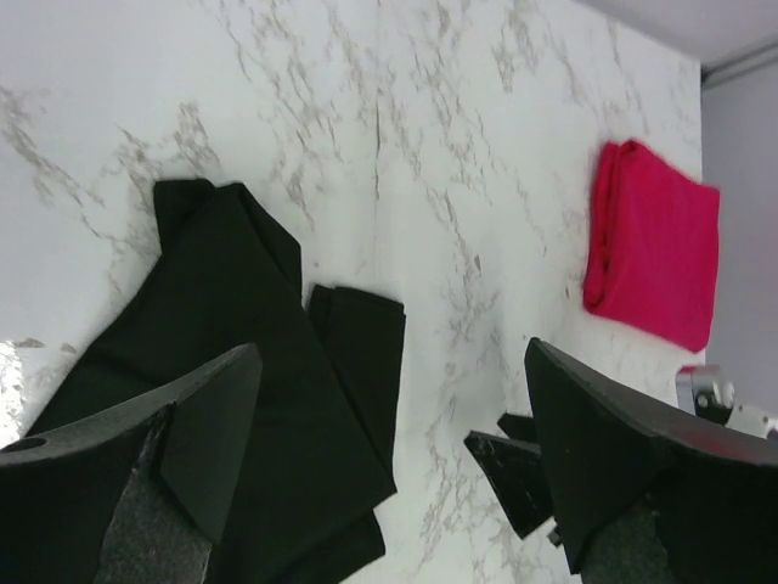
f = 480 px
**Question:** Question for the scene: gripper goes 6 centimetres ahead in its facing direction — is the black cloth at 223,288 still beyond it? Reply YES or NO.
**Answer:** YES.

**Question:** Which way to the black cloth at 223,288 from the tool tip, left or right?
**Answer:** Left.

